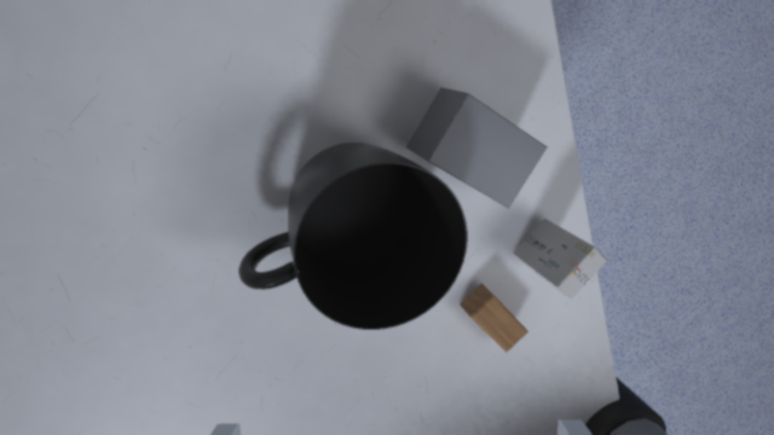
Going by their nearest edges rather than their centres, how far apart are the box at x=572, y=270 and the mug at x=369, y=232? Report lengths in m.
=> 0.089
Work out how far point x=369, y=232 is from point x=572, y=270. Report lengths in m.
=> 0.141
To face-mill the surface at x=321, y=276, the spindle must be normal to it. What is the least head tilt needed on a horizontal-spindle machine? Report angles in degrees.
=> 4
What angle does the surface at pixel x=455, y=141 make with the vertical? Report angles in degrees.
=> 90
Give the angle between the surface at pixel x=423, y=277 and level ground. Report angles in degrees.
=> 88
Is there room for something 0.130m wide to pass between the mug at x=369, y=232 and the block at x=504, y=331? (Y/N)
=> N
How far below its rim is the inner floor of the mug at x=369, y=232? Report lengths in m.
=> 0.082
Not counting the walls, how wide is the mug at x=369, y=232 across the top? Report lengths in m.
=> 0.096
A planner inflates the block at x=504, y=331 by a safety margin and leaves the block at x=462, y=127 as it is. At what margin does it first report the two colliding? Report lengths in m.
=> 0.076
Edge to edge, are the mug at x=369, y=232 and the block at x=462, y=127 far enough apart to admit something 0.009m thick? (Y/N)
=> N
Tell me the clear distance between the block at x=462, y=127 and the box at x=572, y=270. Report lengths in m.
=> 0.060
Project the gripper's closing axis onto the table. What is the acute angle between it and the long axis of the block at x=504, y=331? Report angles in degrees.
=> 50
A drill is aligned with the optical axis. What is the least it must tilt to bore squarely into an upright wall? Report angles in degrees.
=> 66
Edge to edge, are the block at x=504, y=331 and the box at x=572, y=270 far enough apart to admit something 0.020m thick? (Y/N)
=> Y
